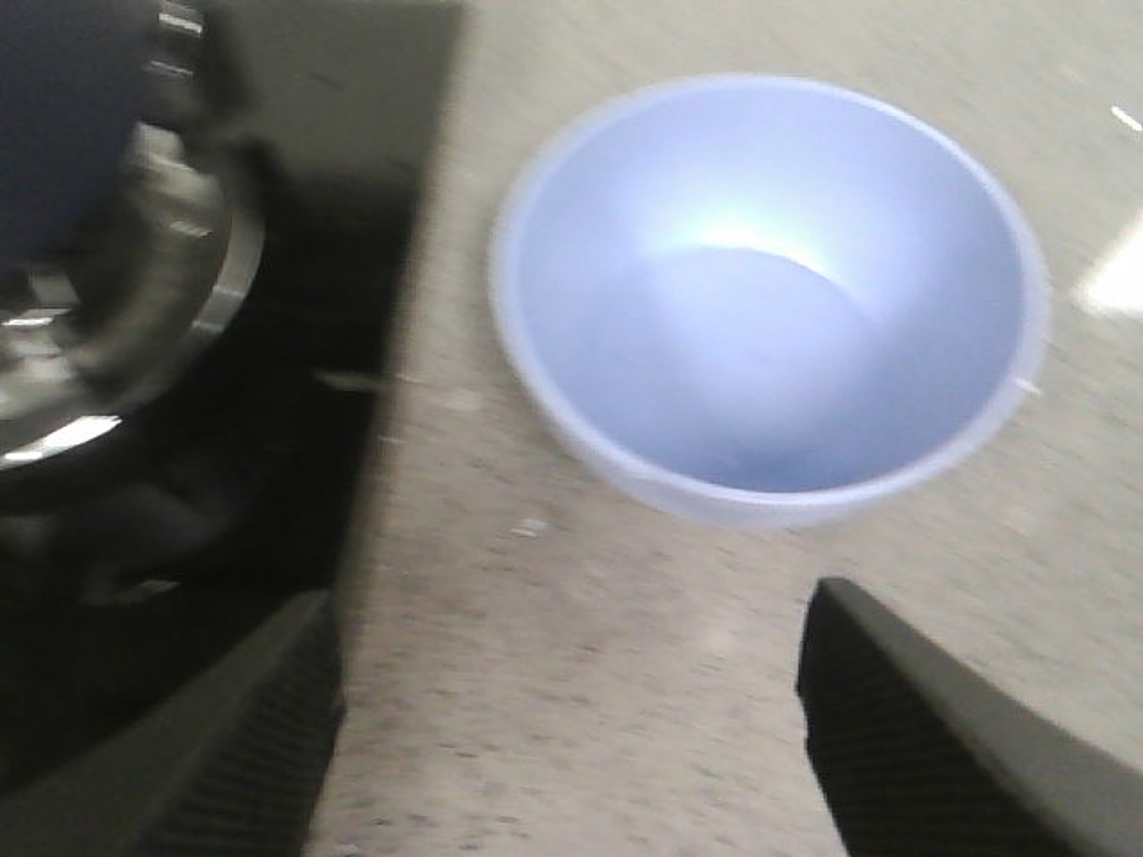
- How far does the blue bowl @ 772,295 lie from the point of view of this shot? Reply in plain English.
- In this image, the depth of the blue bowl @ 772,295 is roughly 31.8 cm.
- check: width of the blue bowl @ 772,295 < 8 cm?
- No.
